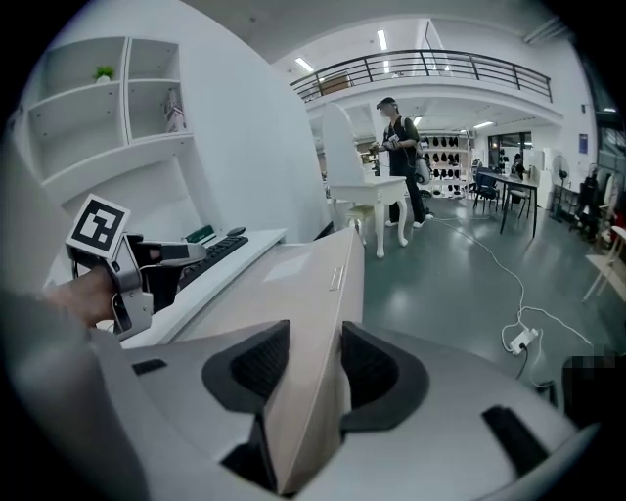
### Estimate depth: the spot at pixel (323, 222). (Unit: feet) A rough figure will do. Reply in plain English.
Somewhere near 7 ft.

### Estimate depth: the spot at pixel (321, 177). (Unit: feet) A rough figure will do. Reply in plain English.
I'd estimate 7 ft.

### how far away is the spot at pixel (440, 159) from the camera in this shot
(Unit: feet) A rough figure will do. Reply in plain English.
Around 9 ft.

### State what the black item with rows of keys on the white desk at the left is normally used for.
It is a keyboard, normally used for typing text and commands into a computer.

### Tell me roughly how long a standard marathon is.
A standard marathon is about 42.2 kilometres, or 26.2 miles, long.

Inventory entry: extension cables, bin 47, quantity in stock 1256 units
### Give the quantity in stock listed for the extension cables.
1256 units

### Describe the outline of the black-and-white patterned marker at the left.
Square

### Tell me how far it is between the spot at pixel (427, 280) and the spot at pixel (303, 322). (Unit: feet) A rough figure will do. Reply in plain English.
It's about 5 ft.

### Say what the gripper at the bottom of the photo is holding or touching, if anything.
The gripper doesn't appear to be holding anything, as its black-tipped jaws are open with a gap between them.

